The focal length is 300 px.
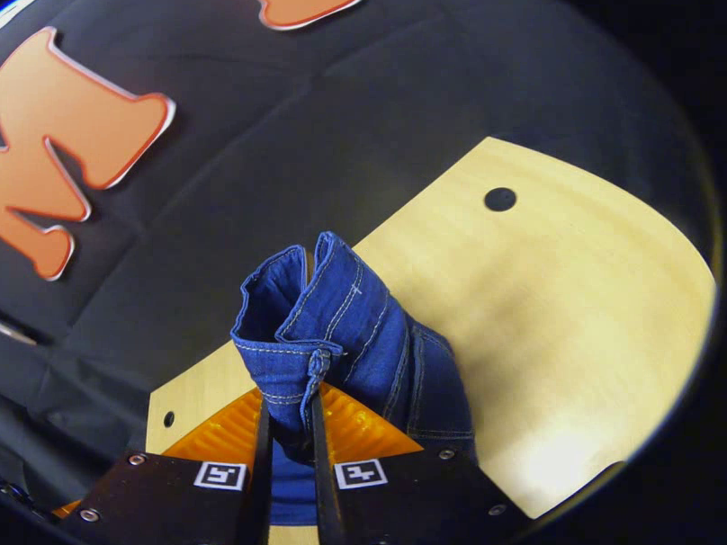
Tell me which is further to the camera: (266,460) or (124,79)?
(124,79)

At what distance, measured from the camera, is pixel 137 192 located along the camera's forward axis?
25.3 centimetres

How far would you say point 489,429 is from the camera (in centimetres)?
23.5

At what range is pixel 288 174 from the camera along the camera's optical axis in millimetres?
349

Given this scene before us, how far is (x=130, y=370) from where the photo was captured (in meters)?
0.463

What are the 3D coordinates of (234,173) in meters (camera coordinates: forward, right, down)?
(0.309, -0.153, -0.141)

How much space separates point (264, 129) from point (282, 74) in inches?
3.33

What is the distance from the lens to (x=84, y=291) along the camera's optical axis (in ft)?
0.945

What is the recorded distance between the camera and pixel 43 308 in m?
0.255

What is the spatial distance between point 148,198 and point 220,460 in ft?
1.118

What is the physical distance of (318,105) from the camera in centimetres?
30.1

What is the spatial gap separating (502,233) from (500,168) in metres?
0.173

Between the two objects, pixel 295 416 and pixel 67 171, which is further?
pixel 67 171

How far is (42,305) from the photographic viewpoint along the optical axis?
250 millimetres

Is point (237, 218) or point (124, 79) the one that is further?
point (237, 218)

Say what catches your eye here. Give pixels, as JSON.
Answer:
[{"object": "wooden table", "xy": [571, 310]}]

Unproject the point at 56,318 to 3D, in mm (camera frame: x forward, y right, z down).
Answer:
(281, -523, 105)

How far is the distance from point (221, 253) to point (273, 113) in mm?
235
